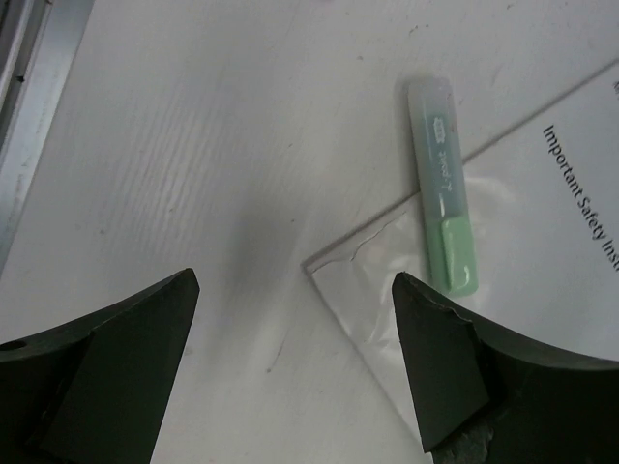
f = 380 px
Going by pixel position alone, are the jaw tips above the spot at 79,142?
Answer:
no
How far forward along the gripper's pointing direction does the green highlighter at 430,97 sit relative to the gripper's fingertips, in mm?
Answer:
103
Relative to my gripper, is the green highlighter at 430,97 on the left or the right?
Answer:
right
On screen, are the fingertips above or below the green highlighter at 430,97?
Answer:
below
